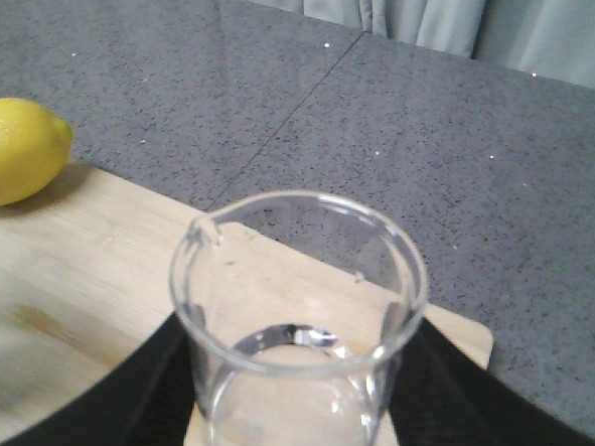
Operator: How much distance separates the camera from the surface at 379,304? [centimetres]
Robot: 11.4 centimetres.
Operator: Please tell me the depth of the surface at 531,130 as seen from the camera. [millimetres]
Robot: 437 millimetres.
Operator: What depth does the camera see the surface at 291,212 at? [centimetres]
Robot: 11.5 centimetres.
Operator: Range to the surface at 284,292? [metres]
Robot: 0.149 metres.
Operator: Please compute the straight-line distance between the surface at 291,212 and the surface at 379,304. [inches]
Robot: 1.1 inches.
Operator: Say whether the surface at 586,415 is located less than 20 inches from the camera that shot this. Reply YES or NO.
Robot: YES.
